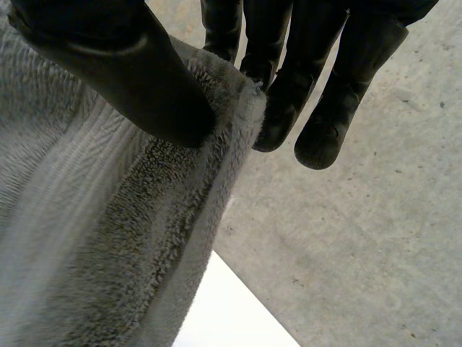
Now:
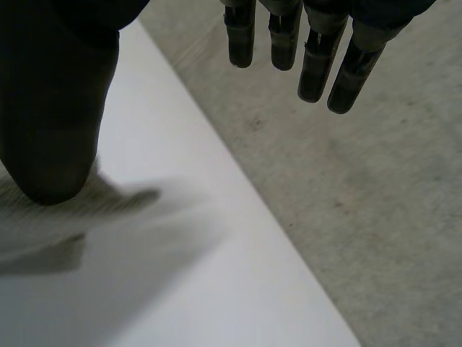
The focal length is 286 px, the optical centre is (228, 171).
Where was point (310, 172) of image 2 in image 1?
[272, 260]
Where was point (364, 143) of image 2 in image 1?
[302, 236]
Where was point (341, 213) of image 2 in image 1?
[299, 286]
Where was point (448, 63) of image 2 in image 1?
[339, 179]
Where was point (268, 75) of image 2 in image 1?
[231, 196]
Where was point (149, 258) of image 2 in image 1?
out of view
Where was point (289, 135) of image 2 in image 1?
[253, 235]
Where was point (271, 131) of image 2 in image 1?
[241, 234]
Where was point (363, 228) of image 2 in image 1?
[315, 295]
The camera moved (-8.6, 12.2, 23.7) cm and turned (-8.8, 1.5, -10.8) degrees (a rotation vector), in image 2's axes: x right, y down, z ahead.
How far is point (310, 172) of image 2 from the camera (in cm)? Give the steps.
Match in image 1: (272, 260)
Lens distortion: small
With the camera's turn undone = (272, 260) rotated by (8.8, -1.5, 10.8) degrees = (250, 219)
Parallax in x = 250 − 310 = -60 px
Pixels from centre = 250 − 228 = 22 px
Depth = (focal length × move right − pixels from centre × move ahead) / parallax = (286 × (-8.6) − 22 × 23.7) / (-60) = (-2459.6 − 521.4) / (-60) = -2981 / (-60) = 49.7 cm
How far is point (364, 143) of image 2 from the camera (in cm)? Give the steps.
Match in image 1: (302, 236)
Lens distortion: small
With the camera's turn undone = (302, 236) rotated by (8.8, -1.5, 10.8) degrees = (283, 203)
Parallax in x = 283 − 364 = -81 px
Pixels from centre = 283 − 228 = 55 px
Depth = (focal length × move right − pixels from centre × move ahead) / parallax = (286 × (-8.6) − 55 × 23.7) / (-81) = (-2459.6 − 1303.5) / (-81) = -3763.1 / (-81) = 46.5 cm
